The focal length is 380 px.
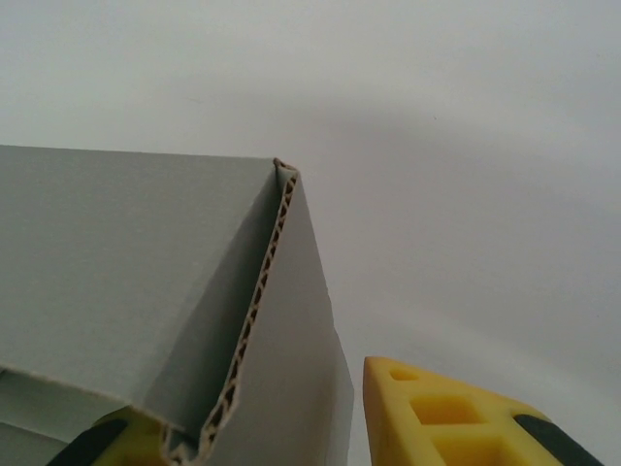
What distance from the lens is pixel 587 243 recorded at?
227 millimetres

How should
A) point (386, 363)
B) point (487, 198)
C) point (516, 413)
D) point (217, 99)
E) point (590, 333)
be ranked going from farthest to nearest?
1. point (217, 99)
2. point (487, 198)
3. point (590, 333)
4. point (386, 363)
5. point (516, 413)

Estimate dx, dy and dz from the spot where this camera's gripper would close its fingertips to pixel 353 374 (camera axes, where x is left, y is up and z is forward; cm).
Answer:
(-2.3, -4.8, 12.9)

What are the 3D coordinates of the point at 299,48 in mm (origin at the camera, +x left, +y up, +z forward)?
(11, 159, 327)

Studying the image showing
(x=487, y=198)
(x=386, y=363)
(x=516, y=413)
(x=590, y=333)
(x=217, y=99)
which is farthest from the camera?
(x=217, y=99)

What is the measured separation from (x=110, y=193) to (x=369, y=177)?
20.5 centimetres

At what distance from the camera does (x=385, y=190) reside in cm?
26.3

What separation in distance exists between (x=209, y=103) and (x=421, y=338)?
0.819ft

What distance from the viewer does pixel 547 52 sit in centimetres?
28.1

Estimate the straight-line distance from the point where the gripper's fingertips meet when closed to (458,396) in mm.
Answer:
35

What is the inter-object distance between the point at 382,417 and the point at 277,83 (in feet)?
0.97

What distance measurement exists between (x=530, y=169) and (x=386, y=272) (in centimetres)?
11.9

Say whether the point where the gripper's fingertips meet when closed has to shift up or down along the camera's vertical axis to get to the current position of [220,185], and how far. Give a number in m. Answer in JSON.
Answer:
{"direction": "up", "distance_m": 0.046}

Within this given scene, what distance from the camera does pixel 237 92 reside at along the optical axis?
320 mm

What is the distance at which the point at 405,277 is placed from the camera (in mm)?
239

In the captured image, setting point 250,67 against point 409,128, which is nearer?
point 409,128

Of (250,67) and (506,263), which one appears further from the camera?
(250,67)

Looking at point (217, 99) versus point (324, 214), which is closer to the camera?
point (324, 214)

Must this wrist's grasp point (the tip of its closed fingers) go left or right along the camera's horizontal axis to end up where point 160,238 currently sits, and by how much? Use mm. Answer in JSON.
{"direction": "left", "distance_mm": 30}

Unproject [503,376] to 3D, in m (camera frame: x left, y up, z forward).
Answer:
(-0.106, -0.080, 0.209)

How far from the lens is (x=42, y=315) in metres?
0.06

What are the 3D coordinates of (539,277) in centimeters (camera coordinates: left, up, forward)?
(-13.5, -2.7, 22.5)

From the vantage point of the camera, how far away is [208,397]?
0.06 m

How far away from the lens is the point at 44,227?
7.9cm

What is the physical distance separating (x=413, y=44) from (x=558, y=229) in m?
0.18

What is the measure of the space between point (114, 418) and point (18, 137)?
1.269ft

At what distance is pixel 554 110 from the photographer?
0.26 metres
